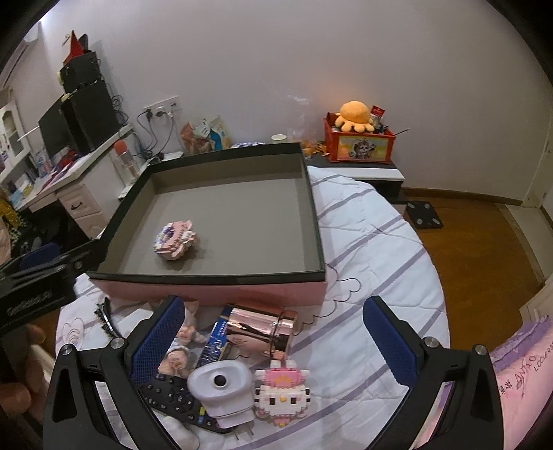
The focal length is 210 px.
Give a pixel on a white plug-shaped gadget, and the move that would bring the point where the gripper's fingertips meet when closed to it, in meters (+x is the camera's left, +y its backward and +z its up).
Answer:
(221, 389), offset (0.035, 0.017, -0.065)

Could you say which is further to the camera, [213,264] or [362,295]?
[213,264]

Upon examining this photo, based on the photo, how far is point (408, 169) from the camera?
1.17 m

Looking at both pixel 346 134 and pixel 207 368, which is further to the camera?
pixel 346 134

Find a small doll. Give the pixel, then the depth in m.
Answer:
[185,338], 0.157 m

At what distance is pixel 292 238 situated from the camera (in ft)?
0.84

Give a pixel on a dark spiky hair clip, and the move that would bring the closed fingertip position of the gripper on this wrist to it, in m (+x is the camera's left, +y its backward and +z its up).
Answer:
[104, 317], offset (0.214, -0.064, -0.064)

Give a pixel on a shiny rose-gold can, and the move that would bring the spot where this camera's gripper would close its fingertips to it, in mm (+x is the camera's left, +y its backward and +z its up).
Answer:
(259, 334), offset (11, -24, -39)

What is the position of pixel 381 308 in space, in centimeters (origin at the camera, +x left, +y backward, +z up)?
(-5.2, -8.9, -3.4)

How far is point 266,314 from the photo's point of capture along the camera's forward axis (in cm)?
16.5

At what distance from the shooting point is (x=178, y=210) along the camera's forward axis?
31.7 cm

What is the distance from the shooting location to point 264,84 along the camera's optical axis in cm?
86.3

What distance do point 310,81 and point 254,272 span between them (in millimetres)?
1028

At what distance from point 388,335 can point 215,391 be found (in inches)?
4.41

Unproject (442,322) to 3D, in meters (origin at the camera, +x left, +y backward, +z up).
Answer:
(-0.182, -0.161, -0.091)

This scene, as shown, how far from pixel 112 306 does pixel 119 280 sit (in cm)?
7.1

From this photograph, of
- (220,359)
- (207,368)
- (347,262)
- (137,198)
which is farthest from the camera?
(137,198)

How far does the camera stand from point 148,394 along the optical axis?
5.40 inches

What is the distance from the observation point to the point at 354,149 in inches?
34.80

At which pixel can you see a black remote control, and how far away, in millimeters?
(173, 398), 137 millimeters

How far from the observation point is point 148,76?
76.5 centimetres

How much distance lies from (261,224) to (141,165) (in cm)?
122.0
